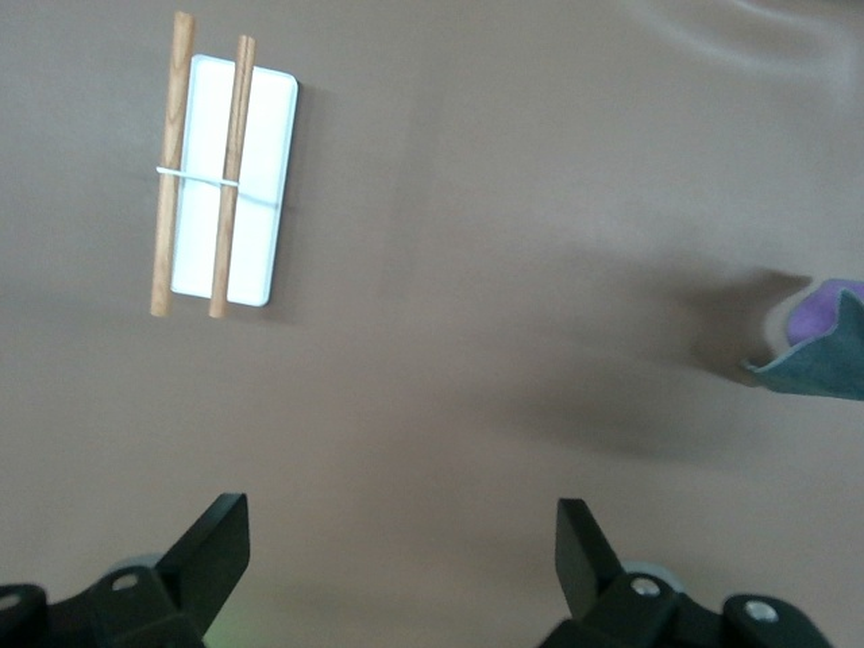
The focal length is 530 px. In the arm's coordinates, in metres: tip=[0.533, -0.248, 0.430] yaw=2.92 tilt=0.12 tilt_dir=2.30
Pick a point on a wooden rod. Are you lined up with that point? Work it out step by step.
Wooden rod: pixel (184, 23)
Going straight down, the gripper lands at: (388, 324)
Gap right in the picture ~ -0.152 m
Gap up in the picture ~ 0.262 m
Picture right, in the arm's axes = (cos(yaw), sin(yaw)) = (cos(2.92), sin(2.92)) = (-0.976, 0.220)
Picture up, in the arm's axes = (-sin(yaw), cos(yaw)) = (-0.220, -0.976)
Move = gap right * picture right + gap up * picture up = -0.152 * (-0.976, 0.220) + 0.262 * (-0.220, -0.976) = (0.091, -0.289) m
New position = tip + move = (0.533, -0.248) + (0.091, -0.289) = (0.624, -0.537) m
Length of the move = sqrt(0.091**2 + (-0.289)**2) = 0.303 m
Lined up (within 0.02 m)? 0.303 >= 0.02, so no
